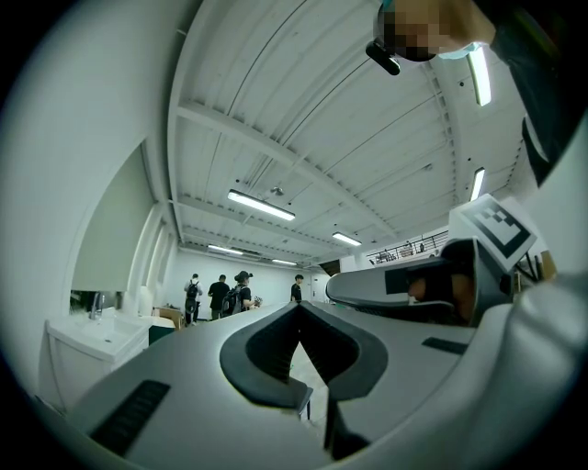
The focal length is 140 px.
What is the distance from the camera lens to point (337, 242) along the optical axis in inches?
178.92

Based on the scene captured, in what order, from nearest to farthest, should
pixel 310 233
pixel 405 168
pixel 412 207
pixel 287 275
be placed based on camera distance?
pixel 405 168
pixel 412 207
pixel 310 233
pixel 287 275

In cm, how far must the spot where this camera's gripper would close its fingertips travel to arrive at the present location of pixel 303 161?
190.5

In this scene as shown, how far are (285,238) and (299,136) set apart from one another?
3086mm

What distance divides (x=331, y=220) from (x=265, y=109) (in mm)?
2606

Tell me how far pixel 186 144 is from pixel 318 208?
2507 millimetres

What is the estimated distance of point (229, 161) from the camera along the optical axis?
1.722 m

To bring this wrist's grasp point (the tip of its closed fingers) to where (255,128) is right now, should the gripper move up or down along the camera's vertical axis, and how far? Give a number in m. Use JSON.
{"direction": "up", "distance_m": 1.268}

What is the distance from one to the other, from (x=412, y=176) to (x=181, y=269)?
6421mm

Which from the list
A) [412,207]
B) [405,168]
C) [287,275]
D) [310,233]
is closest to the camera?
[405,168]

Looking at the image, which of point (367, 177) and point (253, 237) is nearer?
point (367, 177)

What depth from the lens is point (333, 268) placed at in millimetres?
4603

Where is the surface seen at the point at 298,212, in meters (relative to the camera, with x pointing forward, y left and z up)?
(2.962, 0.015, 0.457)

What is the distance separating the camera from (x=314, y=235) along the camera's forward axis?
410.0 centimetres

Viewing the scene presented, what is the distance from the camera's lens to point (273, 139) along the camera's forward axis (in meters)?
1.488

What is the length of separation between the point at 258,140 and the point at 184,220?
334.9cm

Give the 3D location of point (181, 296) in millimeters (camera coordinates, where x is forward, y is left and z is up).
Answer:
(3438, 3770, -2013)

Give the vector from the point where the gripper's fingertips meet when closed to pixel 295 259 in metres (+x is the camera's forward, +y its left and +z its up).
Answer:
(4.823, 0.133, -0.878)

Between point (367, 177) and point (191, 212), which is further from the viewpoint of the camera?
point (191, 212)

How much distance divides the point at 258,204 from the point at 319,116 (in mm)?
1471

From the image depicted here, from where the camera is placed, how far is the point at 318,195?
8.082 ft

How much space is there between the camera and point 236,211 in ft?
9.558

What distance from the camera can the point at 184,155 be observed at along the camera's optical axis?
1.512 m

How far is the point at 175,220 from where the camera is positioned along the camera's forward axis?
2.961 meters

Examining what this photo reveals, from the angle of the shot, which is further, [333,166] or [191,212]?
[191,212]

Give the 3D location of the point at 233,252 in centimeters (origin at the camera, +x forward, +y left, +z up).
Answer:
(433.7, 216.4, -64.5)

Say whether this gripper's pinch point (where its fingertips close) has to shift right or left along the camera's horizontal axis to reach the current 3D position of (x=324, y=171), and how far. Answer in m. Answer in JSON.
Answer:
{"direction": "right", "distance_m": 0.378}
